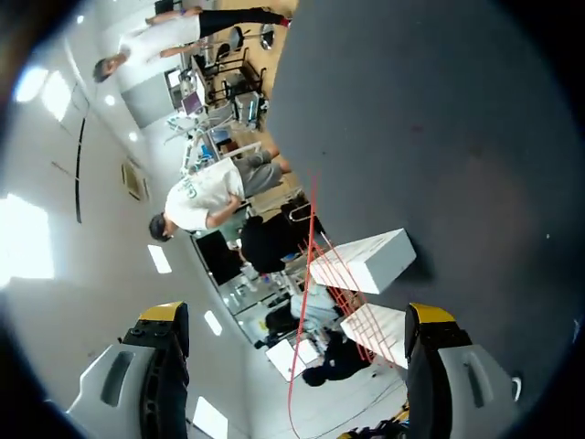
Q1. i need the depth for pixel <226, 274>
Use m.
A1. 2.14 m

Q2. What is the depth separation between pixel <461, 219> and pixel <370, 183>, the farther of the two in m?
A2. 0.14 m

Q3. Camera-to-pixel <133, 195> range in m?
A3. 2.73 m

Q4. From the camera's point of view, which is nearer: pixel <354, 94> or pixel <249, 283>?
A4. pixel <354, 94>

